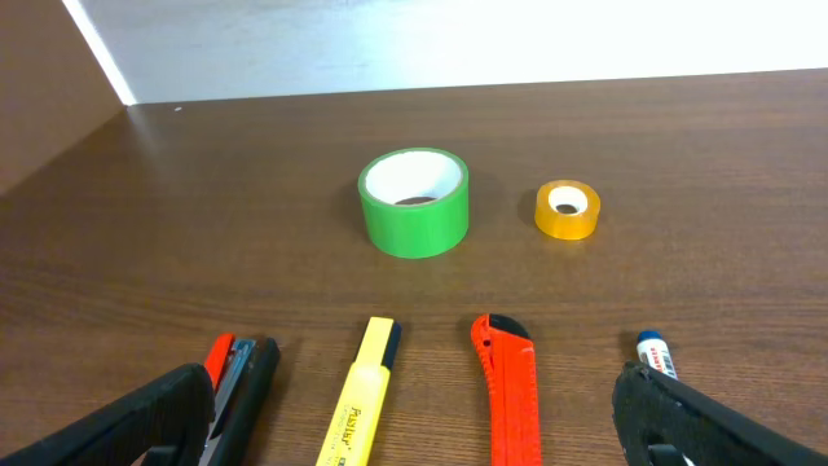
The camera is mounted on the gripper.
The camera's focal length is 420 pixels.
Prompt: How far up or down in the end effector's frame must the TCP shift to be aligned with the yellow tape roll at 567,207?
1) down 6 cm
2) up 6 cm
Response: 1

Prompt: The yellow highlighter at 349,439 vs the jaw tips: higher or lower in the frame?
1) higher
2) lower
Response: 2

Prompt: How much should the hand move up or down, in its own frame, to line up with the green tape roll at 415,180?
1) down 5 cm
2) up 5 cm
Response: 1

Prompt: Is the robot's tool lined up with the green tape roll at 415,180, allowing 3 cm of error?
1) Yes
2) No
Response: 2

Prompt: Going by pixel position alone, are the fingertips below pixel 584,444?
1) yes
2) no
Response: 2

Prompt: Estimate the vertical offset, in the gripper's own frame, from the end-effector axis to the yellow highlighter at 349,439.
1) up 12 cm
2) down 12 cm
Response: 2

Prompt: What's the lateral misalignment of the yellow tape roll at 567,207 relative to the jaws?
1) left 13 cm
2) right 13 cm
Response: 2

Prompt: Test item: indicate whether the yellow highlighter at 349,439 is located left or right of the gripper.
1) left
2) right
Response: 1

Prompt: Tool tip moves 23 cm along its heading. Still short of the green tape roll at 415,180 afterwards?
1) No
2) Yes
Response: 2

